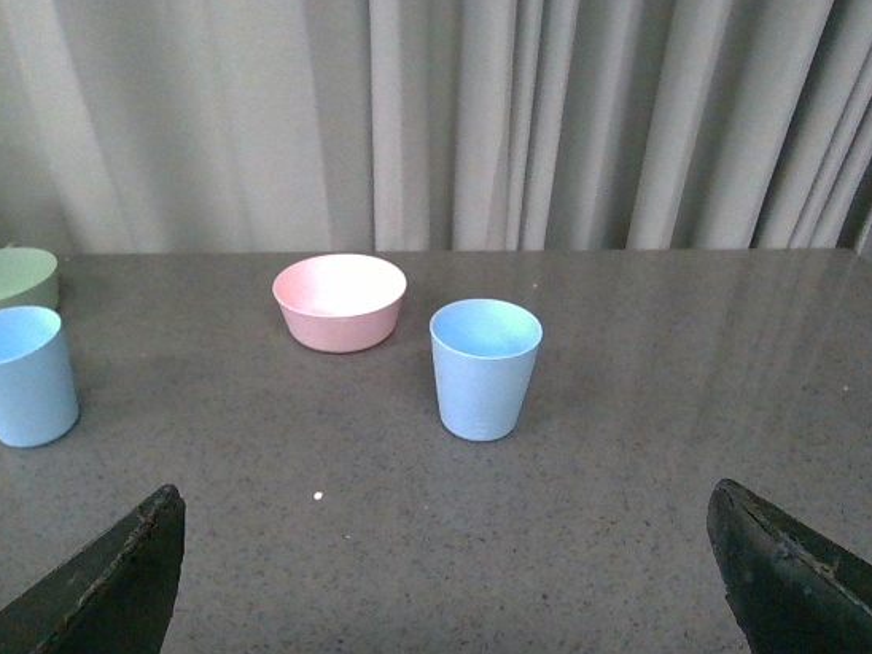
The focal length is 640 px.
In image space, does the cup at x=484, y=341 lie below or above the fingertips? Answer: The cup at x=484, y=341 appears above the fingertips in the picture.
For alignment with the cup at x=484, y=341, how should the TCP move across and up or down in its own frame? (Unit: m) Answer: To center the cup at x=484, y=341 on the tool axis, the gripper moves 0.060 meters right and 0.159 meters down.
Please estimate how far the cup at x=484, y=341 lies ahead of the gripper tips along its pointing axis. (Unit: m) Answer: For the fingertips to be even with the cup at x=484, y=341, the arm must advance 0.343 meters.
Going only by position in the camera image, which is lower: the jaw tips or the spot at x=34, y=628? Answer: In the camera image, the spot at x=34, y=628 appears lower than the jaw tips.
